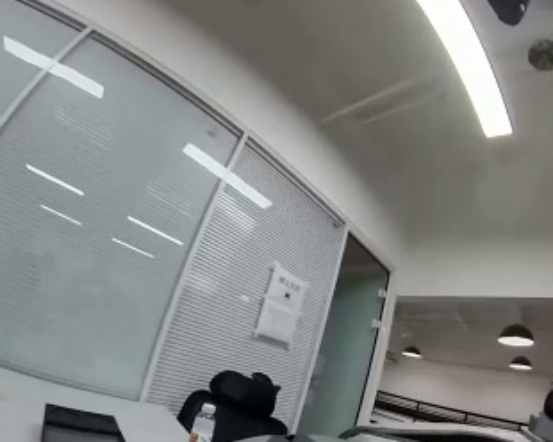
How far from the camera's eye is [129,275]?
1.221 metres

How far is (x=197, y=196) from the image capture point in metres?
1.562

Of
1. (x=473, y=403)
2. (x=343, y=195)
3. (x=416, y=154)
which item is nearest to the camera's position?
(x=343, y=195)

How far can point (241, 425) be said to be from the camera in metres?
0.926

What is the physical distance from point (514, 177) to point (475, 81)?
190.9cm

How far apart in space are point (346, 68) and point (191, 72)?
146.4 cm

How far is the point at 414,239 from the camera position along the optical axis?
9.973 ft

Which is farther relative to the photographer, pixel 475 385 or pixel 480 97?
pixel 475 385

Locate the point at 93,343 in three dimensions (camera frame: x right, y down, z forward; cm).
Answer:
(-86.0, 51.2, 102.6)

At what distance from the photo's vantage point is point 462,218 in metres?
2.803

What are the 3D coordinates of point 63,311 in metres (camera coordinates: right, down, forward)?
(-0.962, 0.342, 0.989)

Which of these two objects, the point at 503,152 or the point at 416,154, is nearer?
the point at 503,152

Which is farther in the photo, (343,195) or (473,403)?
(473,403)

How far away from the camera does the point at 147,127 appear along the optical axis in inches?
57.59

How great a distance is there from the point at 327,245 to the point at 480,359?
5214 mm

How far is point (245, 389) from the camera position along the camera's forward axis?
1.080m

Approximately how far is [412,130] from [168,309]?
295.8 cm

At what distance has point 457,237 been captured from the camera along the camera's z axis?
2.693 metres

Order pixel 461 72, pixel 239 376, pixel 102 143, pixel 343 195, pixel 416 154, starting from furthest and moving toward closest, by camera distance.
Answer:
pixel 416 154 > pixel 343 195 > pixel 461 72 > pixel 102 143 > pixel 239 376

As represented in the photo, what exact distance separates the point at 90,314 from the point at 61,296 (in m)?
0.152

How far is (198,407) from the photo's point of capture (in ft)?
3.387

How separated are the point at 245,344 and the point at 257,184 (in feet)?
3.479

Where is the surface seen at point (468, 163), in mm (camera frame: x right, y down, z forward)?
(2192, -789, 2826)
